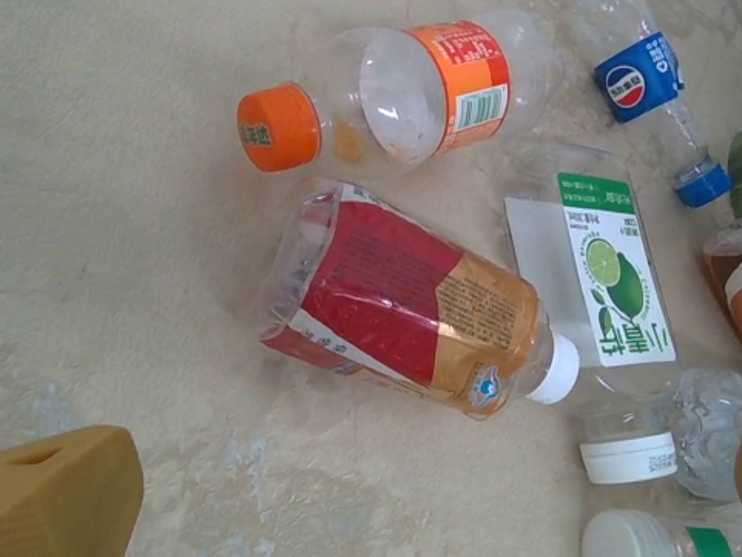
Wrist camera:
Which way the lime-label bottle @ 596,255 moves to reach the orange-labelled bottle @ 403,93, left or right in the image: left.
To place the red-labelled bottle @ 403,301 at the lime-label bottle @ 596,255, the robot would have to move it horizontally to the right in the image.
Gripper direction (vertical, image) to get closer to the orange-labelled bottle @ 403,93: up.
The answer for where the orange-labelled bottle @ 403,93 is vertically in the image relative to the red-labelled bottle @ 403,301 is up.
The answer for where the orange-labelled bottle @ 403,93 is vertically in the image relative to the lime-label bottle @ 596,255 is up.
